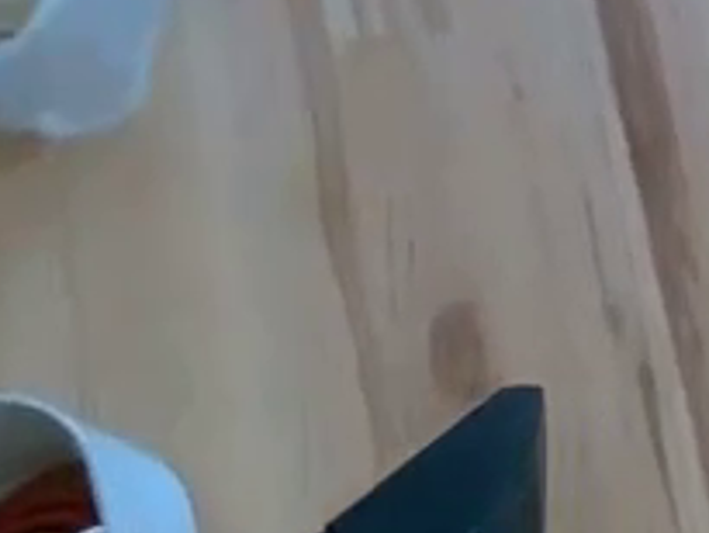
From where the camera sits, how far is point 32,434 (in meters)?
0.32

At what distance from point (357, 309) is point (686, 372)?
104 millimetres

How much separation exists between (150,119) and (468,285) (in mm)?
118

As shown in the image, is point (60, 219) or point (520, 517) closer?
point (520, 517)

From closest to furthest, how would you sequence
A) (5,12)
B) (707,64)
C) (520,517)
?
(520,517) < (5,12) < (707,64)

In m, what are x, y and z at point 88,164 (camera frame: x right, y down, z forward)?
(-0.082, -0.033, 0.386)

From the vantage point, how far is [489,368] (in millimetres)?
348

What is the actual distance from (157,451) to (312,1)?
0.499ft

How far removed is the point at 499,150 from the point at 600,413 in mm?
90

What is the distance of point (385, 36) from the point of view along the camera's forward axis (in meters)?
0.38

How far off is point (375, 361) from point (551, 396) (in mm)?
56

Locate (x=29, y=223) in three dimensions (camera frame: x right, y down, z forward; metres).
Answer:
(-0.099, -0.014, 0.385)

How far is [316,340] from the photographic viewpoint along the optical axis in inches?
14.18

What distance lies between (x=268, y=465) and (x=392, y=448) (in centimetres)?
3.8

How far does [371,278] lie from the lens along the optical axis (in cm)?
36.1

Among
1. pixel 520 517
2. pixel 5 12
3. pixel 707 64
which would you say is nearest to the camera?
pixel 520 517

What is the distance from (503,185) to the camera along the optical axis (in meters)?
0.36

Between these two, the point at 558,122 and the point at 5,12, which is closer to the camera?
the point at 5,12

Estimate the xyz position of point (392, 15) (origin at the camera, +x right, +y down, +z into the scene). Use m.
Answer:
(0.014, -0.083, 0.377)

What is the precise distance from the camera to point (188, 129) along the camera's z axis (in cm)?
38.3

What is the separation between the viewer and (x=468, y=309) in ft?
1.16

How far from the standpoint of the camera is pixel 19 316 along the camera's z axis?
380 millimetres

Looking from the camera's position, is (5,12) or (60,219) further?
(60,219)
